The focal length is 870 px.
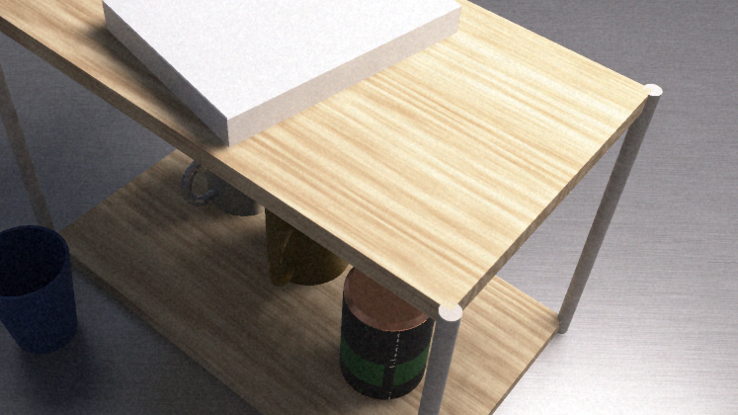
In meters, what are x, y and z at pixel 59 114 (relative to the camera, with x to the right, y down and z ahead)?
(-0.342, -0.103, 0.957)

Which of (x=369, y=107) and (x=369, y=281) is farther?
(x=369, y=281)

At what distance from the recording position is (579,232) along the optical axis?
88.2 cm

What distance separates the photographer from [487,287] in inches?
31.81

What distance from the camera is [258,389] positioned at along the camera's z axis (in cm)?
72.2

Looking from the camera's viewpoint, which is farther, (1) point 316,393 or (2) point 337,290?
(2) point 337,290

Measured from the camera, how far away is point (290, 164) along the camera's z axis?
20.58 inches

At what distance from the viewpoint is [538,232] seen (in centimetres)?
87.9

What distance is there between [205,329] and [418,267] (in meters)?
0.34

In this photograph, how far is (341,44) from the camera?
0.56m

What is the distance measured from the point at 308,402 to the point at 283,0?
0.33 meters

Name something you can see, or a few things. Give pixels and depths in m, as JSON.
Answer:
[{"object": "box", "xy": [276, 34], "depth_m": 0.569}, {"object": "can", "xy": [381, 340], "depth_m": 0.653}, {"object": "cup", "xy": [25, 273], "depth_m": 0.752}]

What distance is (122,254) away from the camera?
0.81 metres

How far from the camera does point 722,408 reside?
0.75 metres

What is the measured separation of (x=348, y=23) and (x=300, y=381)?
0.31 metres

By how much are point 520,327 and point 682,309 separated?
168mm

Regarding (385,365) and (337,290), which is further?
(337,290)

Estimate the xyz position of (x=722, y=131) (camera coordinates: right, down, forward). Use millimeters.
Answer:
(408, -87, 999)
